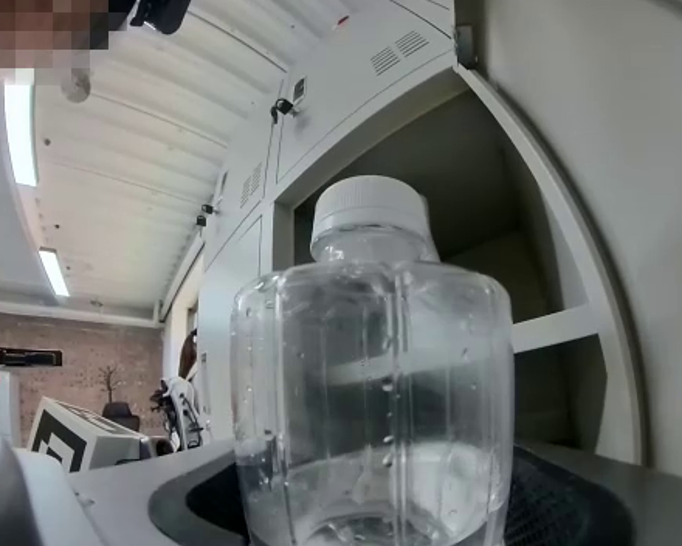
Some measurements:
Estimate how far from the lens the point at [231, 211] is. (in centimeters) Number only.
43.7
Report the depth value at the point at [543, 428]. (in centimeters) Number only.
27.7
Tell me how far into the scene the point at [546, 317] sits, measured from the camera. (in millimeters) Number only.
116
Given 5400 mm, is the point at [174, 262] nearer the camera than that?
Yep.
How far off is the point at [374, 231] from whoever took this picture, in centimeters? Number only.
7.6
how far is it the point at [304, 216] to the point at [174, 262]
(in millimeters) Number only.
3462
